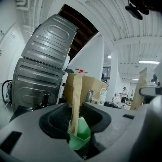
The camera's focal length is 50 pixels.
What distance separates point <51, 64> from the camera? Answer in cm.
41.7 cm
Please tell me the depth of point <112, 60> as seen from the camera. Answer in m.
1.662 m
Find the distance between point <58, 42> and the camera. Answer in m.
0.420 m
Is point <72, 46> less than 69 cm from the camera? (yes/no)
No
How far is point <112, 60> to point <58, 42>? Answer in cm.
198.9 cm
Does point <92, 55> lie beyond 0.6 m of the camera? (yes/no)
Yes
